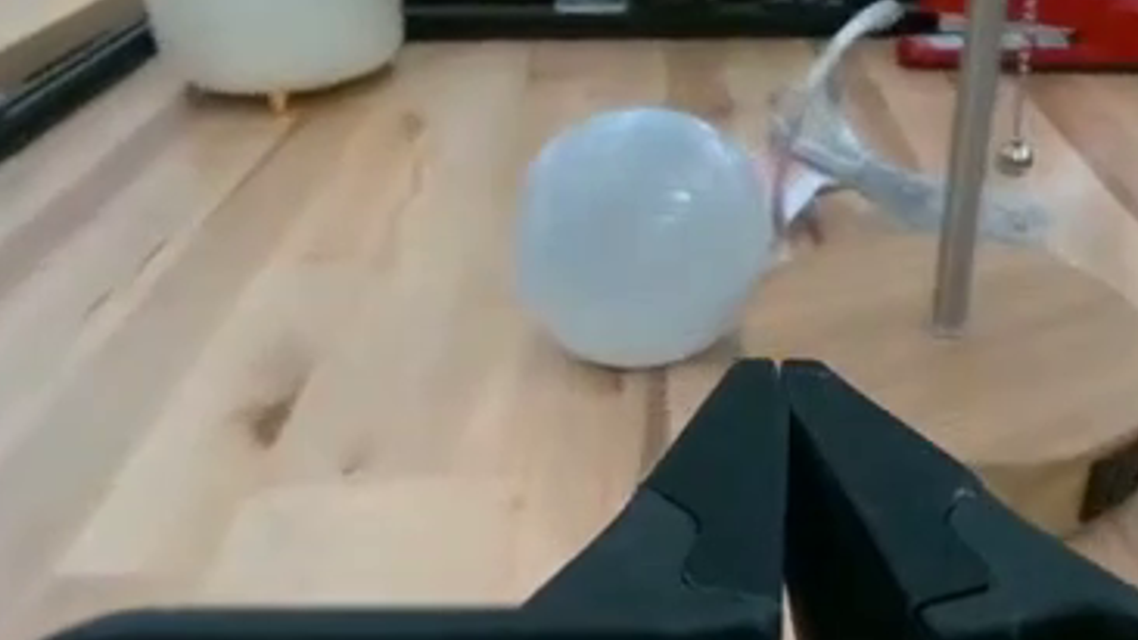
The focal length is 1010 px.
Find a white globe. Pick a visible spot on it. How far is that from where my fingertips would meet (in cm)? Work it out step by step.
Where the fingertips would meet: at (791, 405), depth ~ 11.0 cm
White globe: at (645, 212), depth ~ 34.4 cm
Forward = object depth - fingertip depth = 34.4 - 11.0 = 23.4 cm
Right of the fingertips ~ -2.8 cm
Down from the fingertips ~ -2.5 cm
Straight-line distance = sqrt(forward**2 + right**2 + down**2) = sqrt(23.4**2 + (-2.8)**2 + (-2.5)**2) = 23.7 cm
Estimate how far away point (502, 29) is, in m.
0.714
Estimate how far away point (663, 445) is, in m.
0.334
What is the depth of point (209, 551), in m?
0.293
